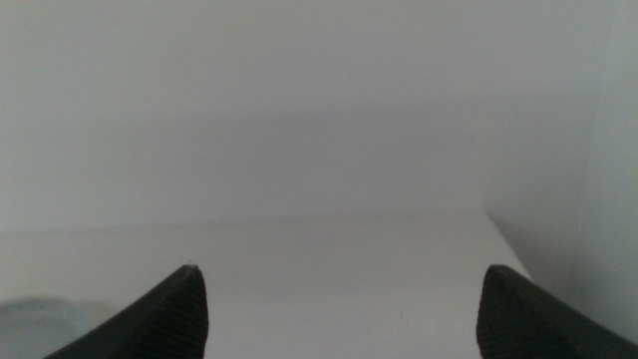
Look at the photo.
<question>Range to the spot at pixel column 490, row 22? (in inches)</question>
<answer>22 in</answer>
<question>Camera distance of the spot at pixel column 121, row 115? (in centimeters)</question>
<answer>60 cm</answer>
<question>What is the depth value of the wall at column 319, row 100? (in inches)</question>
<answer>23 in</answer>
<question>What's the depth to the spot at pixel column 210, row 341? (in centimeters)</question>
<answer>43 cm</answer>
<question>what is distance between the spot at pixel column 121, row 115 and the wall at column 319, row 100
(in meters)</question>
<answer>0.26 m</answer>
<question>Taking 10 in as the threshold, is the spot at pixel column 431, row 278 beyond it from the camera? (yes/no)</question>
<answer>yes</answer>
